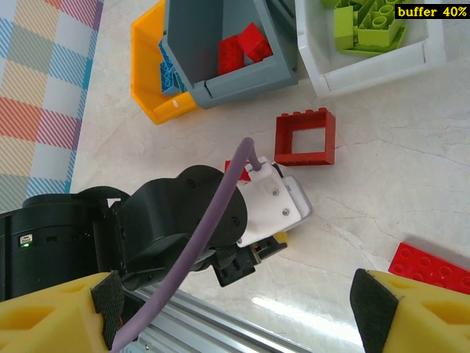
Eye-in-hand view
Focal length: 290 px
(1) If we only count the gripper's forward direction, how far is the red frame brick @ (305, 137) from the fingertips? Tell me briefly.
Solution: Roughly 0.283 metres ahead of the tips.
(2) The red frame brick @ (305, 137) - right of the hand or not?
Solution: Yes.
